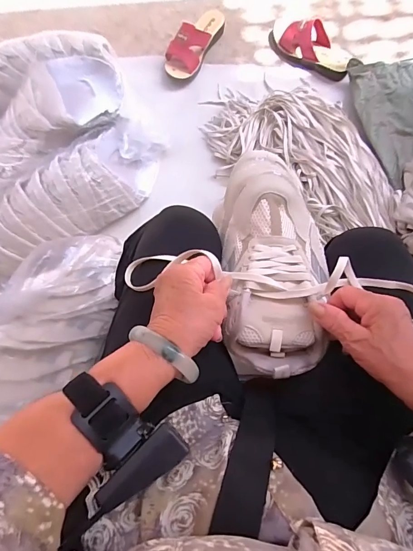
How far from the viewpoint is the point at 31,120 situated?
731mm

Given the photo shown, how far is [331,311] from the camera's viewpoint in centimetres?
33.8

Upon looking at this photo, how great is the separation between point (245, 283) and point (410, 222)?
0.558 meters

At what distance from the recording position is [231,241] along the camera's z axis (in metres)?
0.421

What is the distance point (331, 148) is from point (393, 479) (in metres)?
0.673

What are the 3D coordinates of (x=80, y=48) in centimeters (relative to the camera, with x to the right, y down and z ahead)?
(-26.8, -48.4, 77.4)

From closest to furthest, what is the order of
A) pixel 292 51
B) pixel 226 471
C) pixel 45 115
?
pixel 226 471, pixel 45 115, pixel 292 51

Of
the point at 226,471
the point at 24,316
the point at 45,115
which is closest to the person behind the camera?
the point at 226,471

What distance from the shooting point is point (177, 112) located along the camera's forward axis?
91.3 cm

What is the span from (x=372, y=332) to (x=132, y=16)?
1.067 meters

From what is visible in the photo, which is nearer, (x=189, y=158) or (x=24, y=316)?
(x=24, y=316)

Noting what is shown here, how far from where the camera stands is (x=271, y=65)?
3.164ft

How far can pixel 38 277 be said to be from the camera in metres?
0.654

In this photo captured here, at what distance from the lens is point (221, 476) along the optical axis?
0.265 m

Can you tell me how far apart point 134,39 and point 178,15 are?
0.153 metres

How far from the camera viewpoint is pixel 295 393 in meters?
0.423

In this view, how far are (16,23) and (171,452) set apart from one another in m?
1.204

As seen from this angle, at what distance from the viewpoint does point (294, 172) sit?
0.807 meters

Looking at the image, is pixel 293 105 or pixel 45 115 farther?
pixel 293 105

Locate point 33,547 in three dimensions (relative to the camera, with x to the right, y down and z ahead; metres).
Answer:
(-0.105, 0.165, 0.220)

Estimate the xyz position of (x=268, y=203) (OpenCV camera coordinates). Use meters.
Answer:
(0.067, -0.079, 0.394)

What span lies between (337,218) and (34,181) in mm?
628
